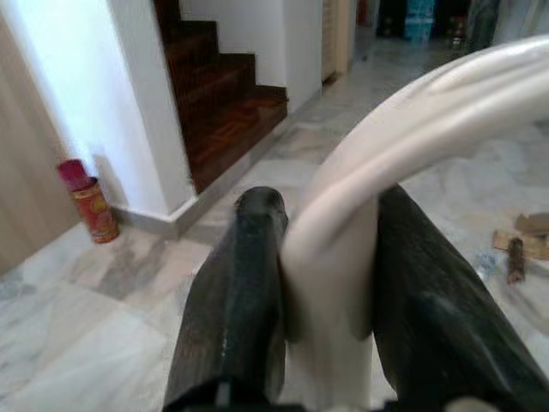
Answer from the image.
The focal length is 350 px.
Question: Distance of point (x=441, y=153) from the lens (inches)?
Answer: 2.9 in

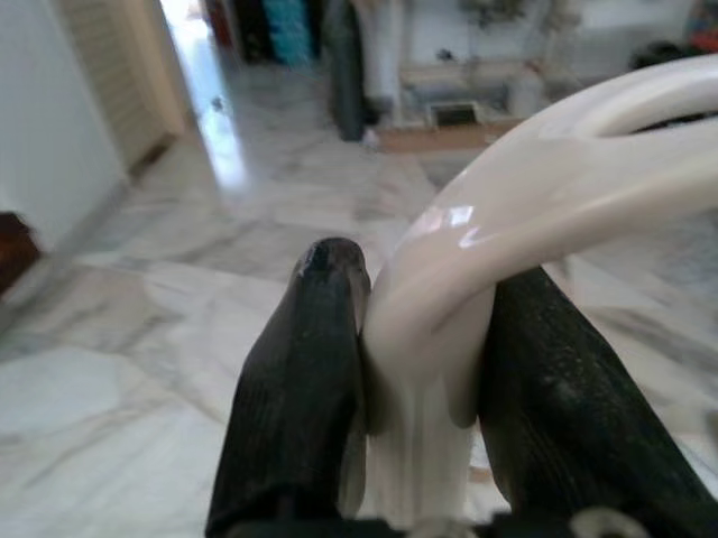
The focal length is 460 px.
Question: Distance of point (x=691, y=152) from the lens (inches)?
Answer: 2.5 in

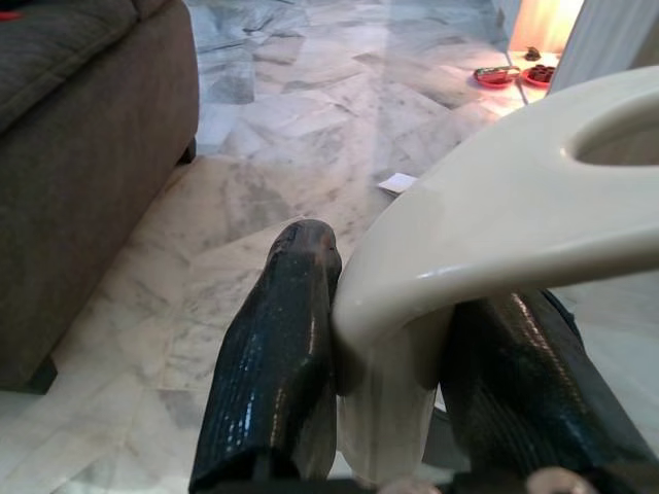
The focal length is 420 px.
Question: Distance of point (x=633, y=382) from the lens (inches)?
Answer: 31.8 in

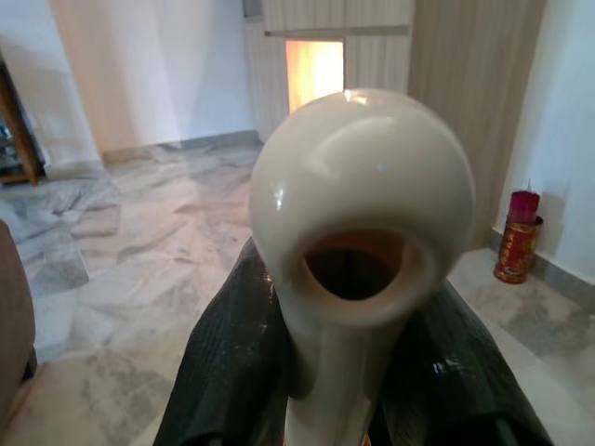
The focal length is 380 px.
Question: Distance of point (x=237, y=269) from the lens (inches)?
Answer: 3.4 in

